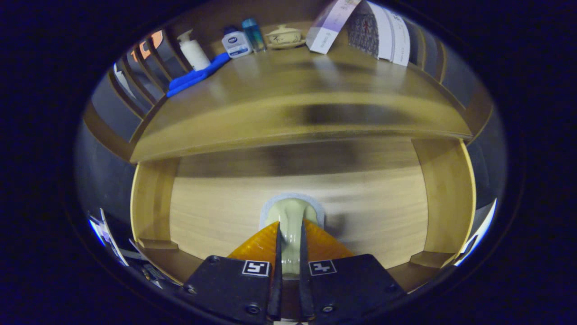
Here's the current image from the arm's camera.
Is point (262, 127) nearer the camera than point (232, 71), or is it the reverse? point (262, 127)
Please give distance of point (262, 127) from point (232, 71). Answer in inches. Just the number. 7.7
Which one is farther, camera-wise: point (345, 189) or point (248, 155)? point (248, 155)
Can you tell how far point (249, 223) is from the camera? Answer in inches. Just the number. 7.5
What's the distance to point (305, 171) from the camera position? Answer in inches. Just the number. 8.3
